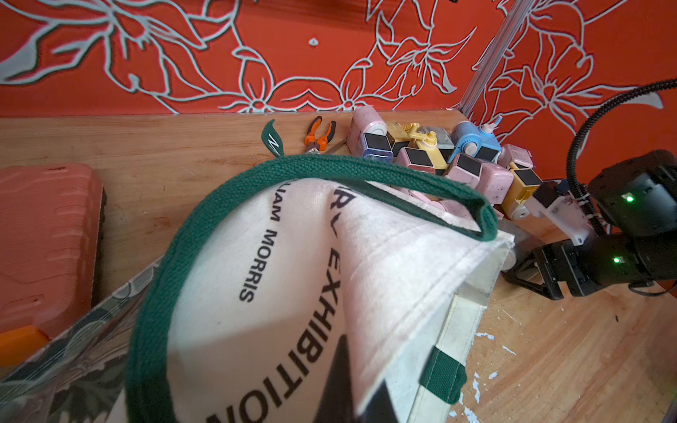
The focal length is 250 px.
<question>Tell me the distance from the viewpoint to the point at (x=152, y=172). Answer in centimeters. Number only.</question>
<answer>40.0</answer>
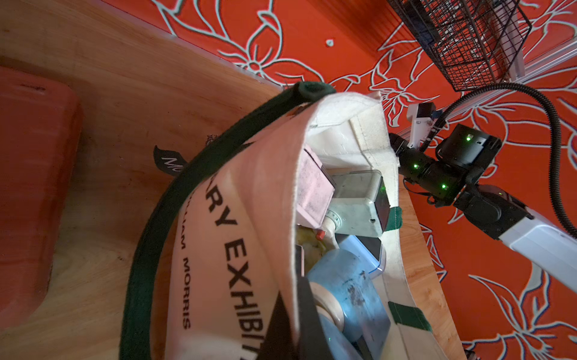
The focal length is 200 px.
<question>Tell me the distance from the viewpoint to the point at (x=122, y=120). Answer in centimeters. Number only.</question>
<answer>25.5</answer>
